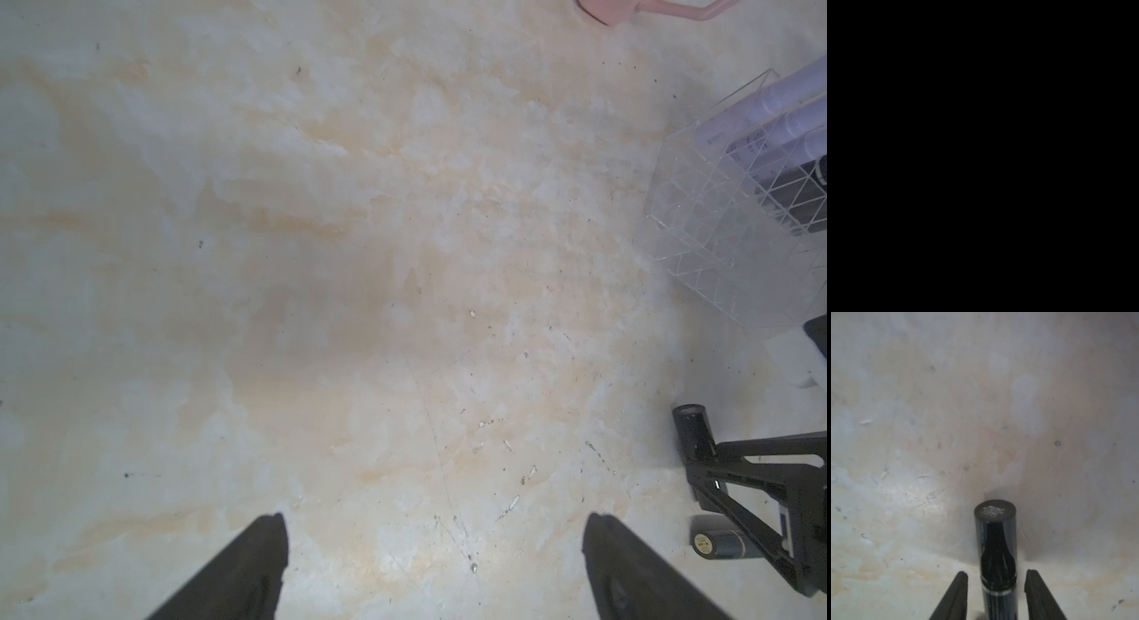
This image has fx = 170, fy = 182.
[request] Which sits in front relative to the camera, the spot at pixel (1122,459) or the spot at pixel (1090,601)?
[reply] spot at pixel (1122,459)
[request] distance between the black lipstick seen at (996,546) and the spot at pixel (972,375)? Answer in centimetres. Just the number.
[reply] 7.0
[request] Estimate the camera's range to the black lipstick seen at (996,546). Answer in centimetres. Just the number.
[reply] 7.6
[request] i need the depth for the spot at pixel (1051,542)
Answer in centimetres. Just the number.
[reply] 9.7
